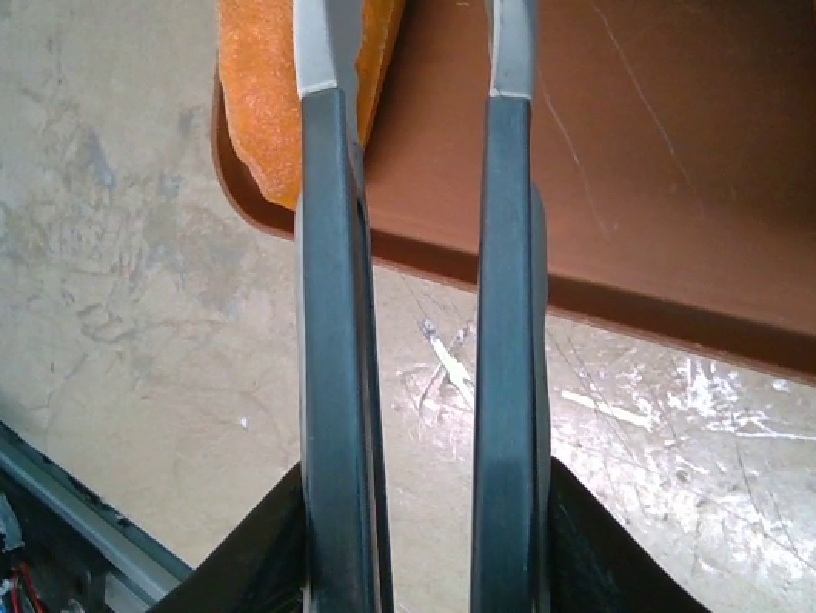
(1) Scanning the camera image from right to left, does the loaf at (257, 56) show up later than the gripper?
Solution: Yes.
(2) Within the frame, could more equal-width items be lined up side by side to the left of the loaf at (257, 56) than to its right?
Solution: No.
